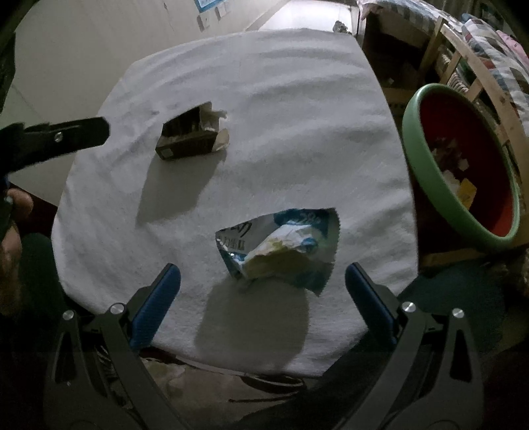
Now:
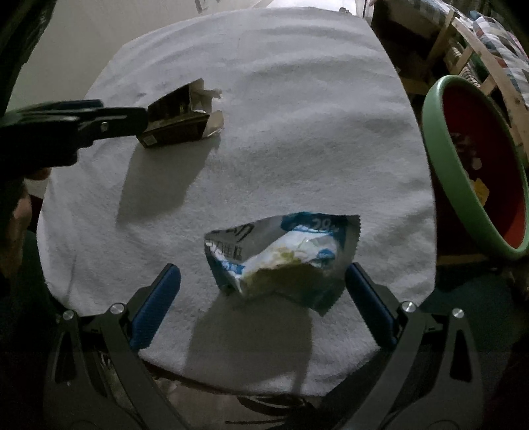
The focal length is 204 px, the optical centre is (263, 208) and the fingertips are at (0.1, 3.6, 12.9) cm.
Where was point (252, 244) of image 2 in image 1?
[252, 237]
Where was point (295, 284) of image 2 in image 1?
[288, 268]
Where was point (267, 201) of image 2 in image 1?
[266, 201]
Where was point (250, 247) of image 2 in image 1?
[250, 240]
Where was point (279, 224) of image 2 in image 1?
[272, 220]
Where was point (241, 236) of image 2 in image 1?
[243, 232]
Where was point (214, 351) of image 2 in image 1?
[219, 333]
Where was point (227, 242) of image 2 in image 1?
[233, 237]
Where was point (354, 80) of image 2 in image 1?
[341, 97]
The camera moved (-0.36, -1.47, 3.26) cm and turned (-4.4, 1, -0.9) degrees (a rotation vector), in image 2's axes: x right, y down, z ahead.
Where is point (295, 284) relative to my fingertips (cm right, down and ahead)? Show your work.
Match in image 1: (288, 268)
Lens distortion: too large to triangulate
Depth by eye ≈ 10.9 cm
Right of the camera ≈ 1.8 cm
Down from the camera ≈ 4.3 cm
From the fingertips = (right, down, depth) - fingertips = (1.8, 4.3, 10.9) - (0.1, 3.6, 12.9) = (1.7, 0.7, -2.0) cm
Between the fingers? yes
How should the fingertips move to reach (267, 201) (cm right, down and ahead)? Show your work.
Match in image 1: (266, 201)
Lens distortion: small
Without the rotation = (266, 201) rotated by (4.4, -1, 0.9) degrees = (263, 185)
Shift in y = 185 - 201 = -16 px
Pixels from centre = 185 - 208 = -23 px
Depth = (focal length × move down - pixels from centre × move ahead) / shift = (204 × (-1.47) - (-23) × 3.26) / (-16) = (-299.88 - (-74.98)) / (-16) = -224.9 / (-16) = 14.1 cm
Right of the camera = (x - centre x) × depth / focal length = (267 - 263) × 14.1 / 204 = 0.3 cm
Down from the camera = (y - centre y) × depth / focal length = (201 - 208) × 14.1 / 204 = -0.5 cm
From the fingertips = (right, down, depth) - fingertips = (0.3, -0.5, 14.1) - (0.1, 3.6, 12.9) = (0.2, -4.1, 1.2) cm
Between the fingers? no
